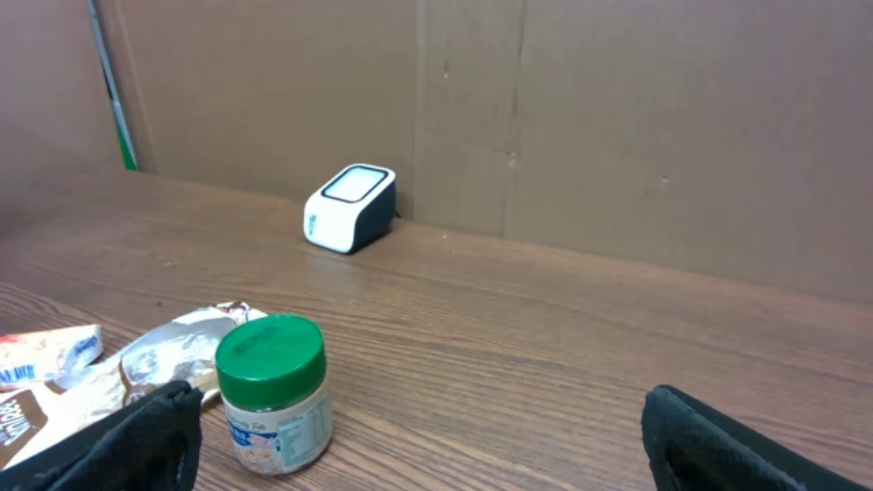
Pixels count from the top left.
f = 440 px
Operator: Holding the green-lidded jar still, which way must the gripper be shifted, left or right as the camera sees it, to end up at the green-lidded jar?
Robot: left
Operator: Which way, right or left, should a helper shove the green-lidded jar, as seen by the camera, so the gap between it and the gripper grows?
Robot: left
